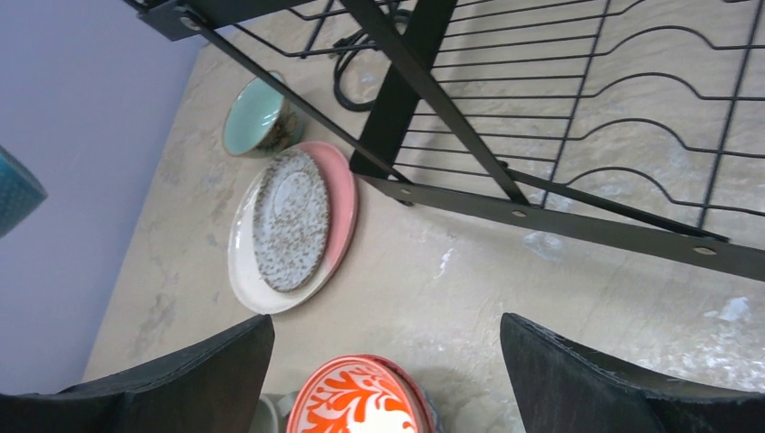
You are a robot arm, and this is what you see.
When the dish rack at (x=564, y=124) and the grey speckled oval dish at (x=290, y=216) are compared, the object closer to the robot's fingertips is the dish rack.
Horizontal move in the image needed to bring the blue cup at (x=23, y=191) to the dish rack at (x=564, y=124): right.
Left/right direction to push the cream-and-pink plate at (x=259, y=297) to the dish rack at (x=564, y=124): right.
Judged by distance to the camera, the cream-and-pink plate at (x=259, y=297) versus the dish rack at (x=564, y=124) is farther.
